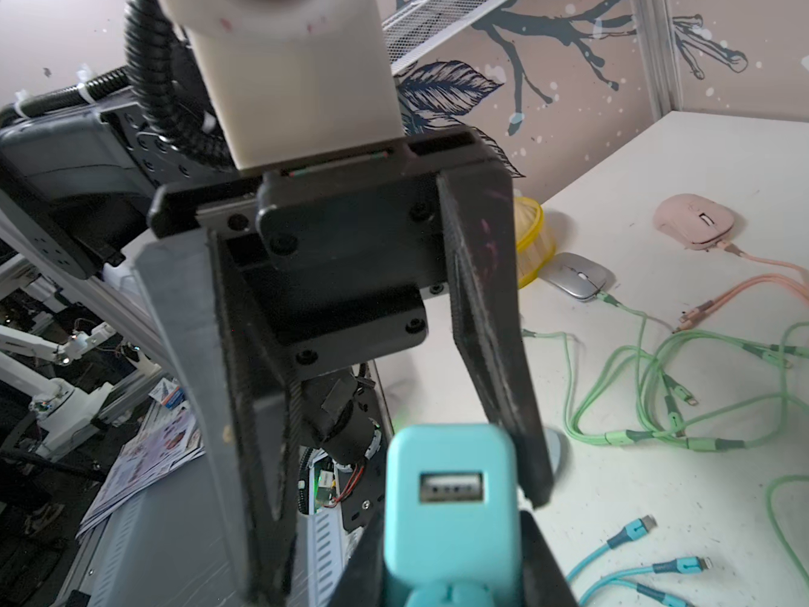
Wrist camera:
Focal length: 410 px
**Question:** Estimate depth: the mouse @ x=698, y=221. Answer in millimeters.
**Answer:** ~496mm

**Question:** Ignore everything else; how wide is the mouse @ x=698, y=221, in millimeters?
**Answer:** ~60mm

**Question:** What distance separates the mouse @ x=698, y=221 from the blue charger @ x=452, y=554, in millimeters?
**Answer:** ~534mm

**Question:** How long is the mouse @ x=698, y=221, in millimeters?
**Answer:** ~89mm

